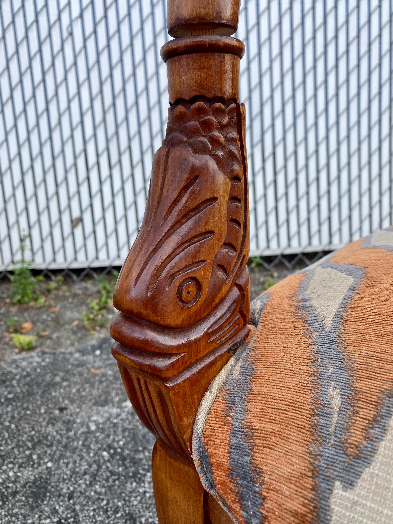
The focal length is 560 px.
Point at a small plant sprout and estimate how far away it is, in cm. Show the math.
Pixel: (23, 279)
Endpoints: (22, 236), (23, 303)
Span in the image = √((23 - 22)² + (303 - 236)²) = 67 px
Actual span ≈ 18.0 cm
Distance from the camera = focal length × actual span / span in the image = 560 × 18.0 / 67 = 150.4 cm
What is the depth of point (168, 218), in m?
0.367
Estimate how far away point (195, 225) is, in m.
0.368
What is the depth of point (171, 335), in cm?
36.5
